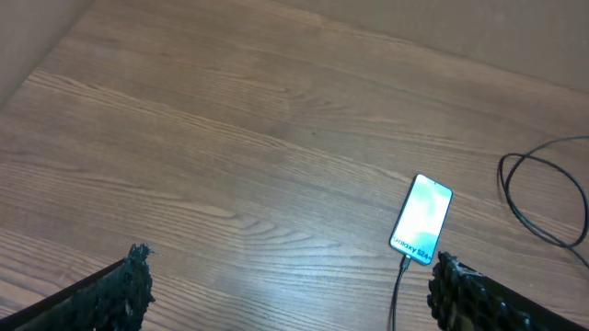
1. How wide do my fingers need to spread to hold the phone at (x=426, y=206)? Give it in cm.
7.8 centimeters
